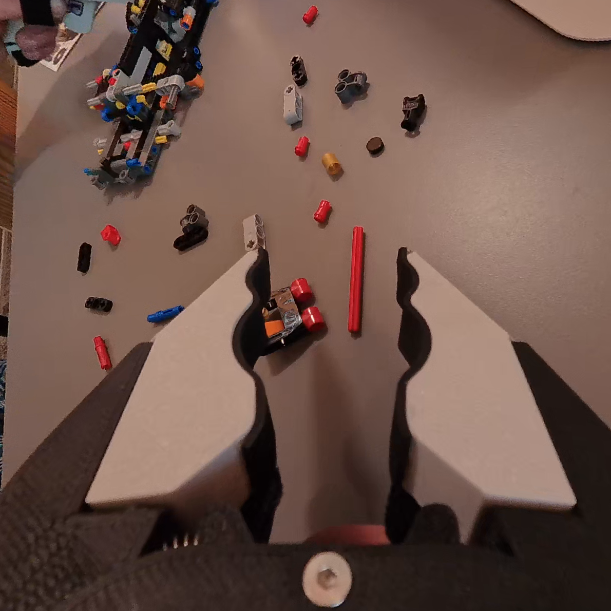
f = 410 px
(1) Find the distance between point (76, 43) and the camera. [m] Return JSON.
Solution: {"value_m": 0.484}
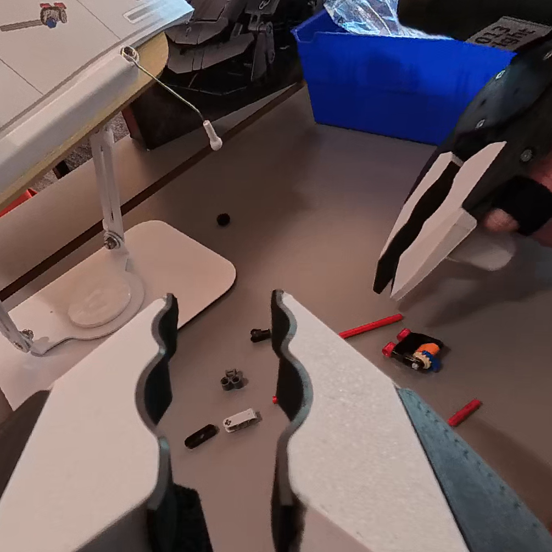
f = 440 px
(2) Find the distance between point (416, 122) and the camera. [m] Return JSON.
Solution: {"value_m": 0.495}
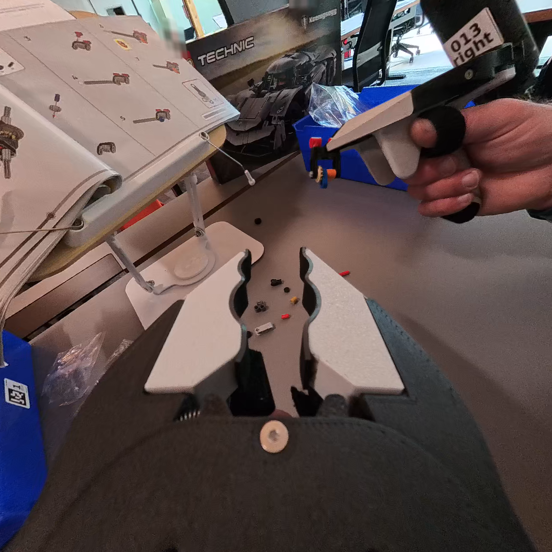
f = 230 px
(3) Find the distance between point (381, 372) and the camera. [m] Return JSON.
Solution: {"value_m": 0.066}
